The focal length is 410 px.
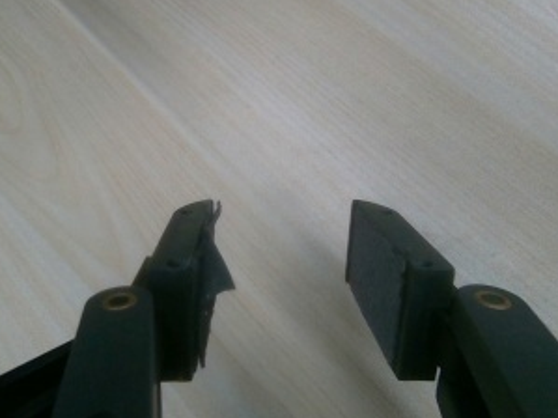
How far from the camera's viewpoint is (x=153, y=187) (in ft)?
0.486

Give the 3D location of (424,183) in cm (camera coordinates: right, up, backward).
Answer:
(4.9, 0.9, -14.1)

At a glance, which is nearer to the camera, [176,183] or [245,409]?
[245,409]

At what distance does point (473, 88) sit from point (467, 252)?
0.060 m

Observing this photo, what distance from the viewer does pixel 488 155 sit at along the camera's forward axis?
142mm

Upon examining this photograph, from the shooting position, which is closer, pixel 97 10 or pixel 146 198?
pixel 146 198

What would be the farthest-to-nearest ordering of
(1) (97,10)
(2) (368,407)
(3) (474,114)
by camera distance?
(1) (97,10)
(3) (474,114)
(2) (368,407)

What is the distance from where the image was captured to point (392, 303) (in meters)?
0.078

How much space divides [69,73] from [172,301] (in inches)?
5.47

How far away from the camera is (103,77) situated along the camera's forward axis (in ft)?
0.536

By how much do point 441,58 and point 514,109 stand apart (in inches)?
1.21

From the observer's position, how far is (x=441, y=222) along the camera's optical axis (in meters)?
0.137

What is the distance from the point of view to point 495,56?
15.2cm

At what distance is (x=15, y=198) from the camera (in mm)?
151

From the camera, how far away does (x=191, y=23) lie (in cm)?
16.7

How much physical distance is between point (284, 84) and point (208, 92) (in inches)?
1.18

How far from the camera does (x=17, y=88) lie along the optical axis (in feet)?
0.543

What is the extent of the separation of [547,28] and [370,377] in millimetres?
138

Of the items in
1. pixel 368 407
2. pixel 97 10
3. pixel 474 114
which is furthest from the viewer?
pixel 97 10

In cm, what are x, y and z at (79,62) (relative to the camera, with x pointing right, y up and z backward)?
(-8.6, 6.3, -16.7)

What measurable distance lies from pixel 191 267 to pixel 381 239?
0.038m

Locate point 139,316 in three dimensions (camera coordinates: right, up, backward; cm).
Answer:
(-2.2, -1.7, -6.3)
